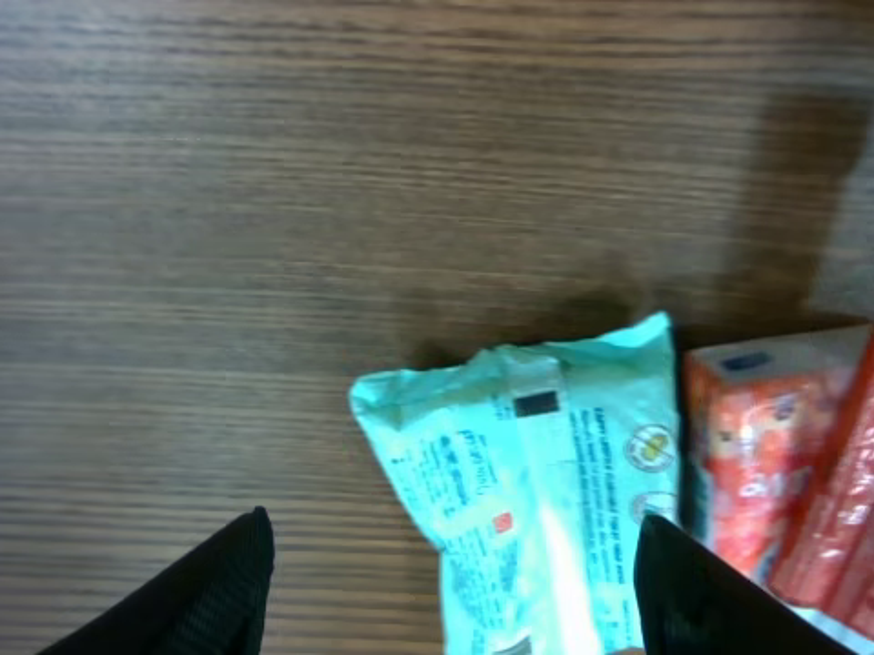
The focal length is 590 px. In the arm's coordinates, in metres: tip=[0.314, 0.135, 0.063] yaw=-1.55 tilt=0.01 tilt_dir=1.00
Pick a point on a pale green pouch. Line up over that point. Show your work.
Pale green pouch: pixel (525, 437)
Where the gripper would land: (456, 388)
Offset right in the image ~ 0.017 m
Offset up in the image ~ -0.011 m
Image right, in the arm's axes = (cos(yaw), sin(yaw)) = (cos(-1.55), sin(-1.55)) = (0.021, -1.000)
Image up, in the arm's axes = (-sin(yaw), cos(yaw)) = (1.000, 0.021)
Move = offset right * image right + offset up * image up = 0.017 * (0.021, -1.000) + (-0.011) * (1.000, 0.021) = (-0.011, -0.017) m
Target = tip + move = (0.314, 0.135) + (-0.011, -0.017) = (0.303, 0.118) m
Distance to move = sqrt((-0.011)**2 + (-0.017)**2) = 0.02025 m
Lined up before the move (within 0.02 m)? 0.02025 >= 0.02, so no
